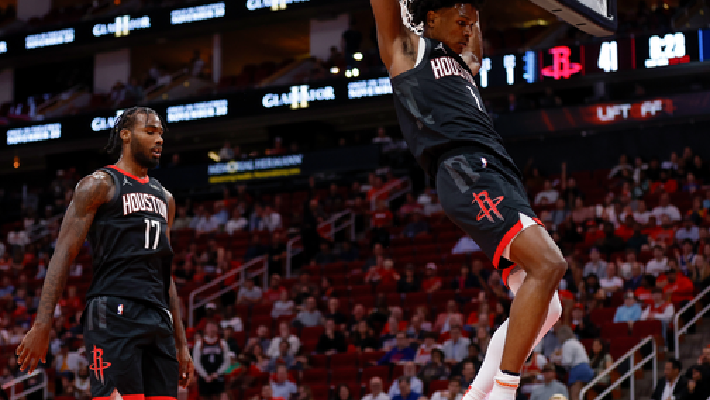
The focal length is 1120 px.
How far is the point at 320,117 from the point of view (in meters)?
28.1

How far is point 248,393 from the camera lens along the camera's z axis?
56.2ft

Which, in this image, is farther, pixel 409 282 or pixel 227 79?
pixel 227 79

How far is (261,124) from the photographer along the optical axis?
93.7 feet

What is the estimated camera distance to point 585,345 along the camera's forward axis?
50.4 feet

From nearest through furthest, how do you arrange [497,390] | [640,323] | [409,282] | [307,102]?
1. [497,390]
2. [640,323]
3. [409,282]
4. [307,102]

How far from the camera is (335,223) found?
24.6 m

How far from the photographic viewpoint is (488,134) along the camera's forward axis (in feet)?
18.6

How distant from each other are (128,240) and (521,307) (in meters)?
2.63

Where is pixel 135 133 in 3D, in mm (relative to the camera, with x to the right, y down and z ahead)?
(-1365, -418, 6922)

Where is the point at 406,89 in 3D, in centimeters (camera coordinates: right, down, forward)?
(26, -56, 568)

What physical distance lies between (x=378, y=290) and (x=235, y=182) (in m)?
9.02

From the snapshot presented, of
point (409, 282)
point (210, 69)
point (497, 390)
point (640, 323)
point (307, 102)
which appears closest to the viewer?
point (497, 390)

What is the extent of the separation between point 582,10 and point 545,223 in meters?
13.4

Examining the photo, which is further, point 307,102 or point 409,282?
point 307,102

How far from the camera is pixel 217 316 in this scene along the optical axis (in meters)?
20.5

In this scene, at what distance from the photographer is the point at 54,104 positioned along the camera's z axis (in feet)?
103

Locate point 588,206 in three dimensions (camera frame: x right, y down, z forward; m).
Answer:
(4.32, 0.12, 20.85)

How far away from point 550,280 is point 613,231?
45.5 feet

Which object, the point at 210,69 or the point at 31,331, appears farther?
the point at 210,69

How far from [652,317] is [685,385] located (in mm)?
2427

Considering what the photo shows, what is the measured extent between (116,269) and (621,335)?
33.8 ft

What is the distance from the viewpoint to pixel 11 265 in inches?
1043
